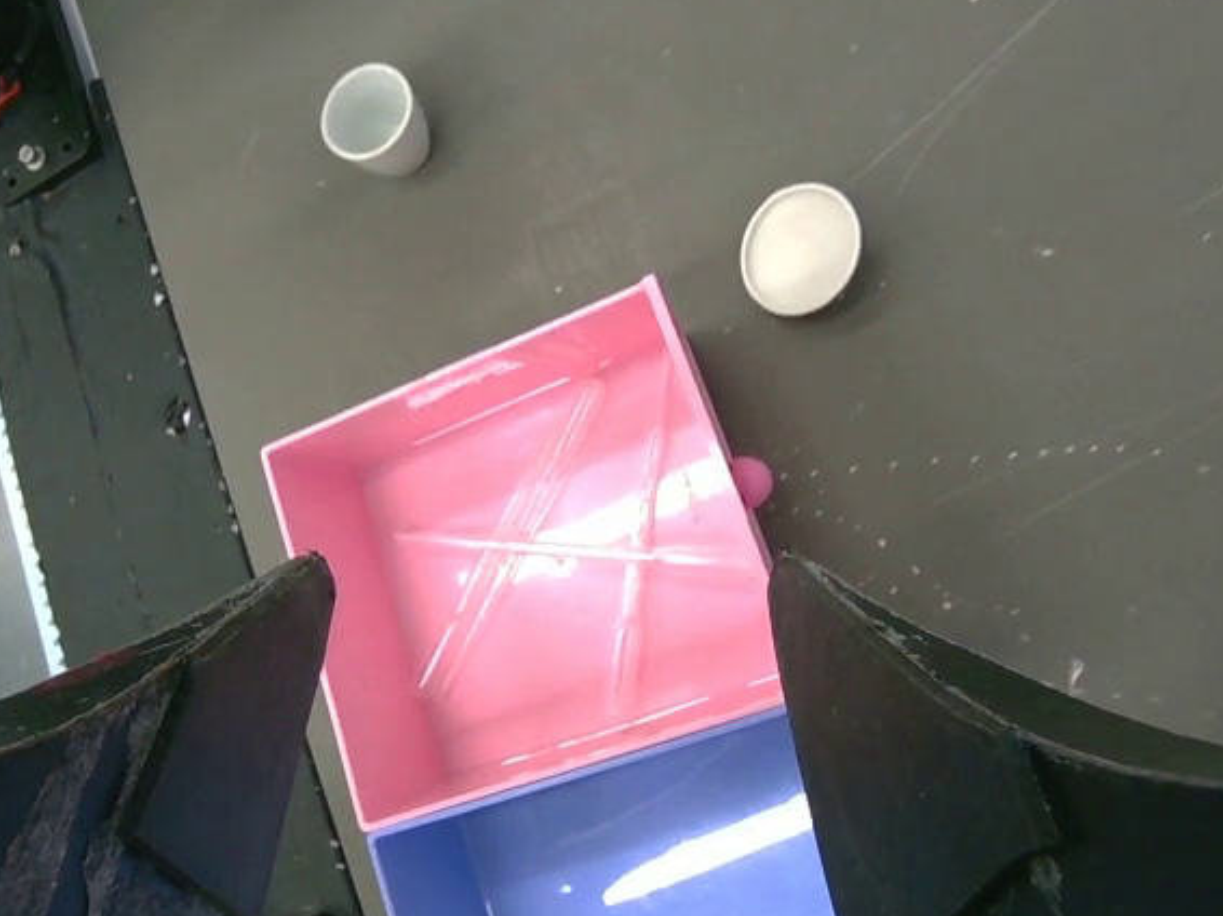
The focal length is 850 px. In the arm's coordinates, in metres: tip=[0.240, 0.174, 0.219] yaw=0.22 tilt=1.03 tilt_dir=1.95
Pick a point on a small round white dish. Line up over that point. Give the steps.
Small round white dish: at (802, 240)
Going straight down, the gripper lands at: (685, 581)
Gap right in the picture ≈ 0.051 m
Gap up in the picture ≈ 0.137 m
Picture right, in the arm's axes = (cos(yaw), sin(yaw)) = (cos(0.22), sin(0.22)) = (0.976, 0.218)
Picture up, in the arm's axes = (-sin(yaw), cos(yaw)) = (-0.218, 0.976)
Move = gap right × picture right + gap up × picture up = 0.051 × (0.976, 0.218) + 0.137 × (-0.218, 0.976) = (0.020, 0.145) m
Target = tip + move = (0.240, 0.174) + (0.020, 0.145) = (0.260, 0.319) m
Distance to move = √(0.020² + 0.145²) = 0.146 m
Lined up before the move (within 0.02 m)? 0.146 ≥ 0.02, so no
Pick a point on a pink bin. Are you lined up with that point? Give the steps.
Pink bin: at (530, 521)
Going straight down, the gripper lands at: (685, 581)
Gap right in the picture ≈ -0.067 m
Gap up in the picture ≈ 0.026 m
Picture right, in the arm's axes = (cos(yaw), sin(yaw)) = (cos(0.22), sin(0.22)) = (0.976, 0.218)
Picture up, in the arm's axes = (-sin(yaw), cos(yaw)) = (-0.218, 0.976)
Move = gap right × picture right + gap up × picture up = -0.067 × (0.976, 0.218) + 0.026 × (-0.218, 0.976) = (-0.071, 0.011) m
Target = tip + move = (0.240, 0.174) + (-0.071, 0.011) = (0.169, 0.185) m
Distance to move = √((-0.071)² + 0.011²) = 0.072 m
Lined up (within 0.02 m)? 0.072 ≥ 0.02, so no
